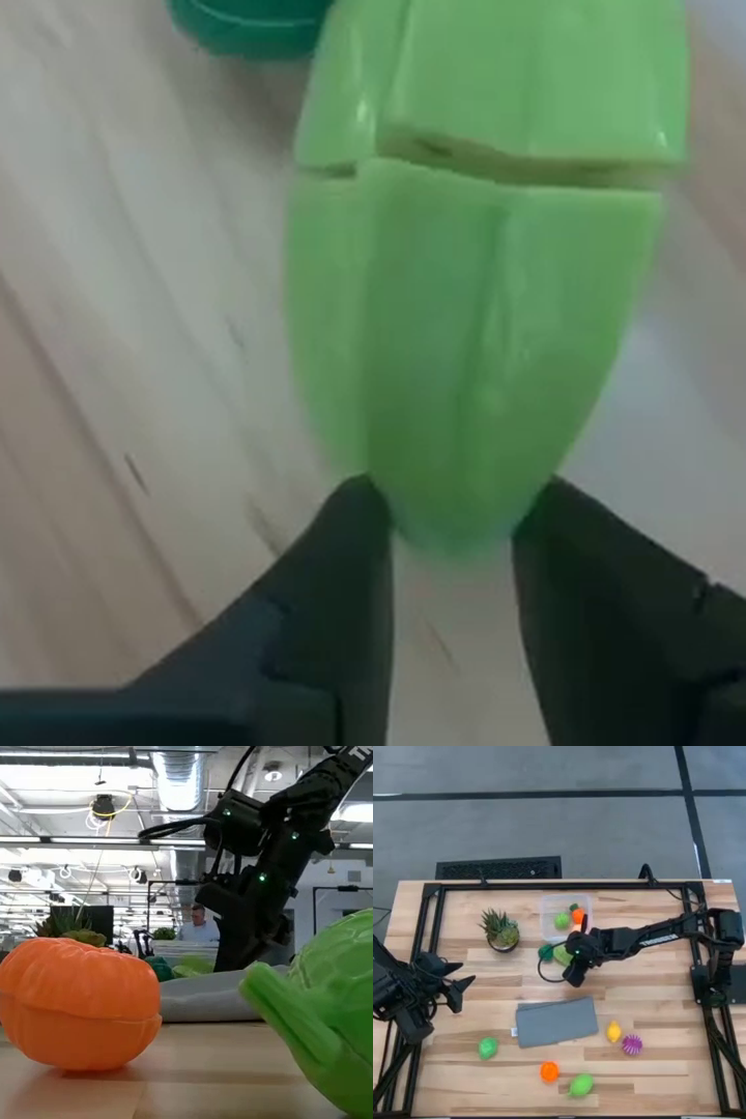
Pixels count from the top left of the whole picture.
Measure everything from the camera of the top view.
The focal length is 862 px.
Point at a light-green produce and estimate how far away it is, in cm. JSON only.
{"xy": [479, 194], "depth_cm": 9.1}
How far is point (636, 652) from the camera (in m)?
0.07
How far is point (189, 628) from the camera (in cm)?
13.0
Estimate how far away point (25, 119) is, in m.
0.15
